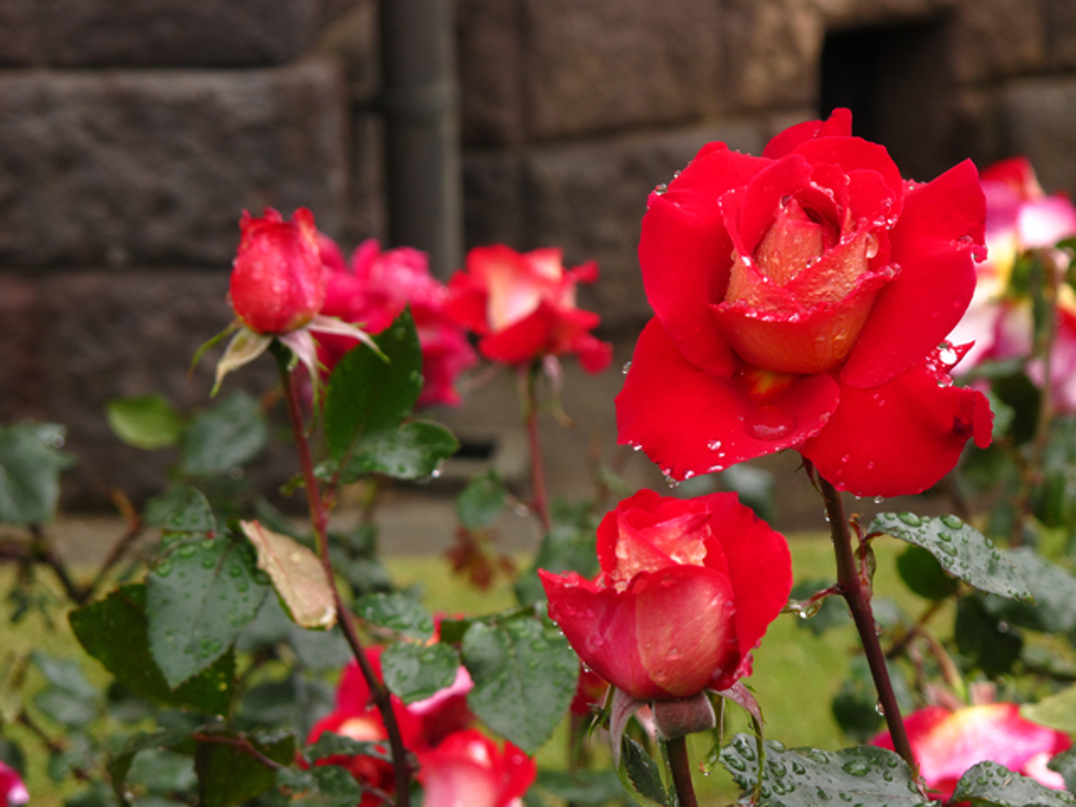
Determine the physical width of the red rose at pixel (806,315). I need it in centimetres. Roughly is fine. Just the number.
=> 11
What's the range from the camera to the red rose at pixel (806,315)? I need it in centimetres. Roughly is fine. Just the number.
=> 47
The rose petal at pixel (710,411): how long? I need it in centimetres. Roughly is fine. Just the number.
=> 6
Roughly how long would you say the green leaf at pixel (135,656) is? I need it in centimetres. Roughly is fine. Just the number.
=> 6
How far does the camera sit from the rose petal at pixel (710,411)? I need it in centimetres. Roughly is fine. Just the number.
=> 49
